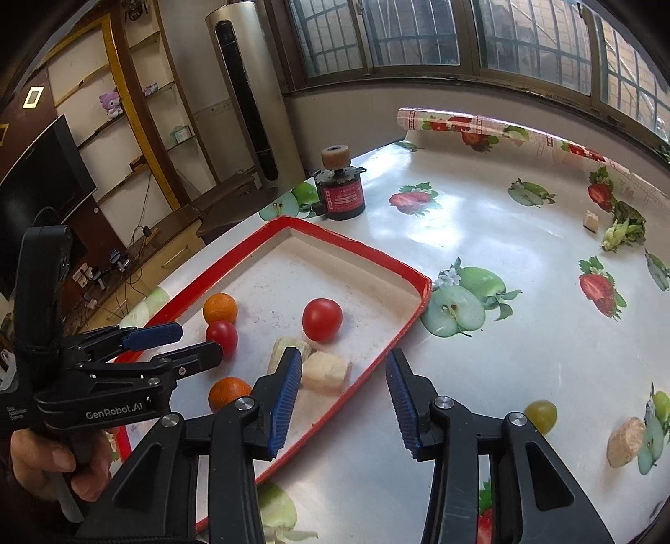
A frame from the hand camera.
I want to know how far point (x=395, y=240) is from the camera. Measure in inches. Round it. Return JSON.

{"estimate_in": 11}

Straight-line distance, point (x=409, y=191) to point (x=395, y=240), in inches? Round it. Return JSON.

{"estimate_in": 5}

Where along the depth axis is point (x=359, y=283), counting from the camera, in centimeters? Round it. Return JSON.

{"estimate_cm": 24}

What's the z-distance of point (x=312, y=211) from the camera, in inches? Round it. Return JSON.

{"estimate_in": 14}

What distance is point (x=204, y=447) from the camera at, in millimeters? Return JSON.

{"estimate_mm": 61}

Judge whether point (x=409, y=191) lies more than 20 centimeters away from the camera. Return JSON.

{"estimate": true}

